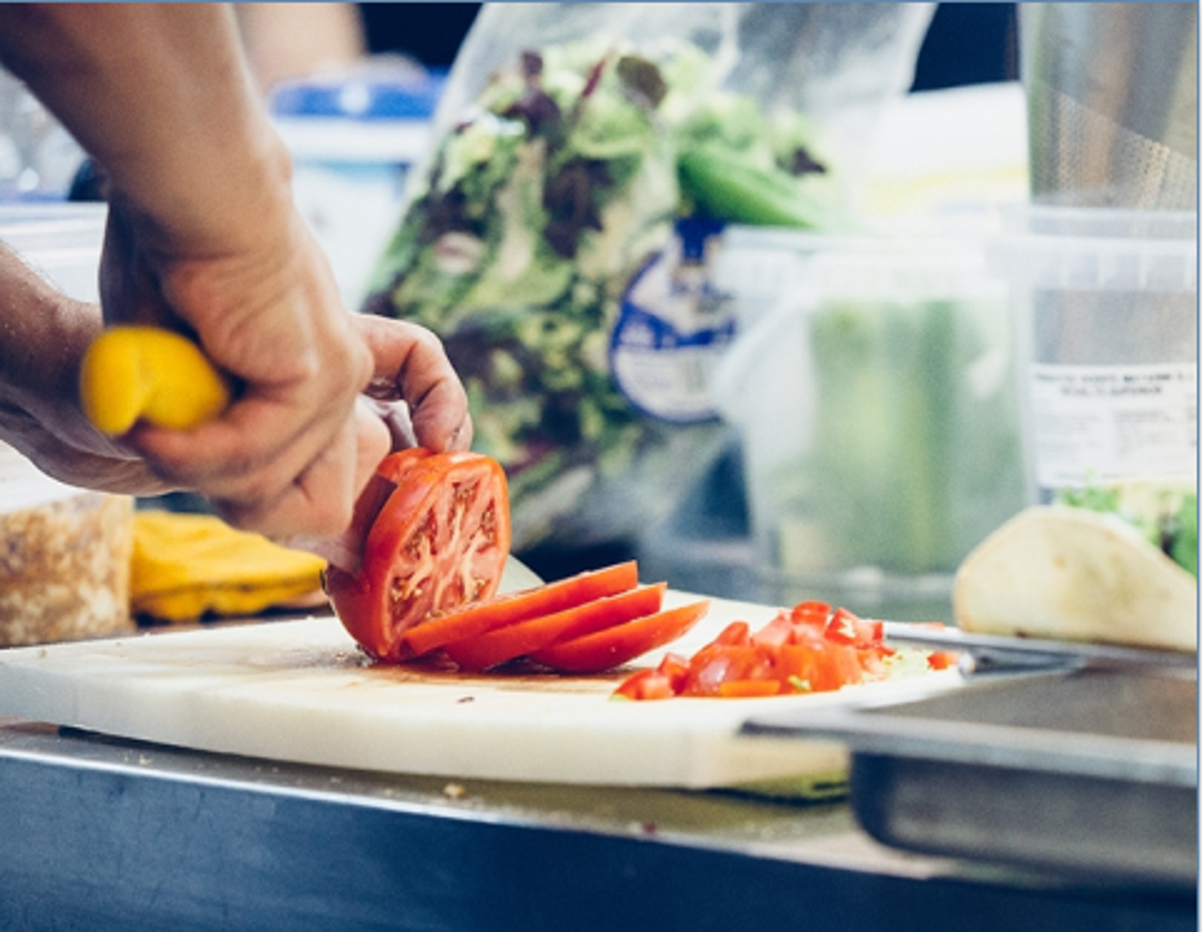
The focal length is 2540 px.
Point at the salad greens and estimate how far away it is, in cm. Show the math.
Pixel: (576, 258)
Edge pixels: (516, 548), (640, 58)
Apparent span = sqrt((640 - 516)^2 + (548 - 58)^2) = 505 px
Real span ≈ 27.4 cm
Depth = focal length * real span / apparent span = 2540 * 27.4 / 505 = 137.8 cm
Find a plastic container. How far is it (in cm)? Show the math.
Pixel: (870, 408)
Edge pixels: (840, 238), (900, 598)
Apparent span = sqrt((900 - 840)^2 + (598 - 238)^2) = 365 px
Real span ≈ 19.0 cm
Depth = focal length * real span / apparent span = 2540 * 19.0 / 365 = 132.2 cm
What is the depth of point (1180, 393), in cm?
114.1
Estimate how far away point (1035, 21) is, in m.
1.164
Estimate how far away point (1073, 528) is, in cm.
81.6
